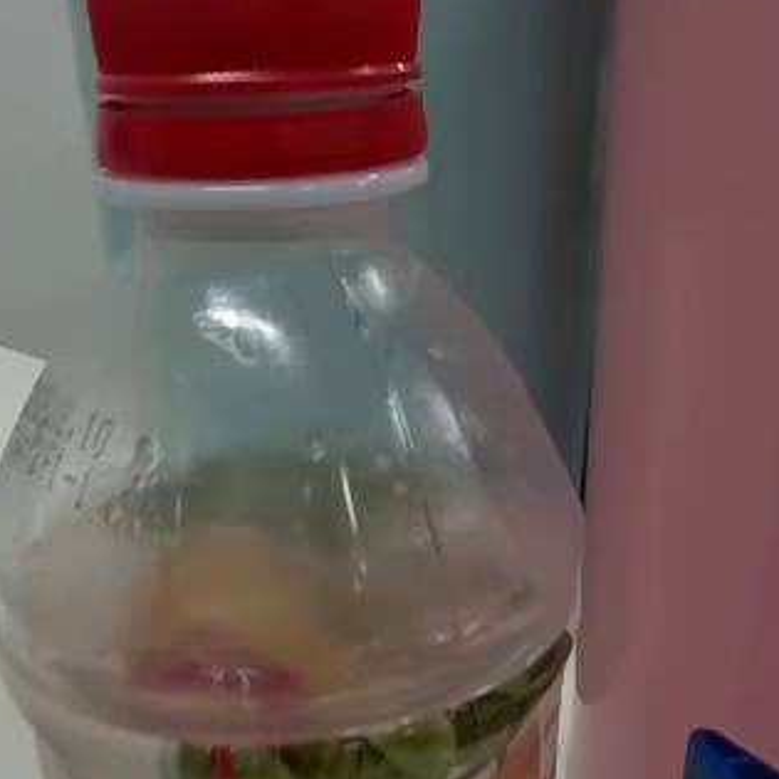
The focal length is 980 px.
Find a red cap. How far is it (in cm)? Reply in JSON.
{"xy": [204, 33], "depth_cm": 7.9}
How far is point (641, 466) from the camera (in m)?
0.20
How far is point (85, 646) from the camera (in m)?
0.09
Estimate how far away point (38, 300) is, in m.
1.48
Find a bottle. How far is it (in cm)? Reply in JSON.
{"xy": [285, 604], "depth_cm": 8.5}
